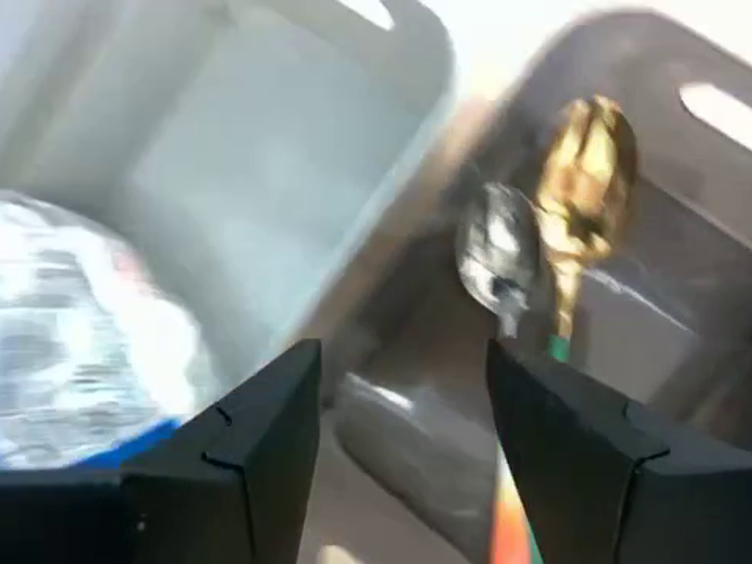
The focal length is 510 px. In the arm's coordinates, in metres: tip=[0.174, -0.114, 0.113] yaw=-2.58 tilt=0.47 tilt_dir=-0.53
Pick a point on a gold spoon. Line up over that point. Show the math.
Gold spoon: at (585, 169)
Where the gripper would land: (452, 335)
Offset right in the image ~ 0.052 m
Offset up in the image ~ 0.063 m
Image right, in the arm's axes = (cos(yaw), sin(yaw)) = (cos(-2.58), sin(-2.58)) = (-0.846, -0.533)
Image up, in the arm's axes = (-sin(yaw), cos(yaw)) = (0.533, -0.846)
Move = offset right * image right + offset up * image up = 0.052 * (-0.846, -0.533) + 0.063 * (0.533, -0.846) = (-0.010, -0.081) m
New position = tip + move = (0.174, -0.114) + (-0.010, -0.081) = (0.164, -0.195) m
Length of the move = sqrt((-0.010)**2 + (-0.081)**2) = 0.082 m
Lined up before moving (within 0.02 m)? 0.082 >= 0.02, so no
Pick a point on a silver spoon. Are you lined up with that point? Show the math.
Silver spoon: at (498, 259)
Where the gripper would land: (452, 335)
Offset right in the image ~ 0.020 m
Offset up in the image ~ 0.031 m
Image right, in the arm's axes = (cos(yaw), sin(yaw)) = (cos(-2.58), sin(-2.58)) = (-0.846, -0.533)
Image up, in the arm's axes = (-sin(yaw), cos(yaw)) = (0.533, -0.846)
Move = offset right * image right + offset up * image up = 0.020 * (-0.846, -0.533) + 0.031 * (0.533, -0.846) = (0.000, -0.037) m
New position = tip + move = (0.174, -0.114) + (0.000, -0.037) = (0.174, -0.151) m
Length of the move = sqrt(0.000**2 + (-0.037)**2) = 0.037 m
Lined up (within 0.02 m)? 0.037 >= 0.02, so no
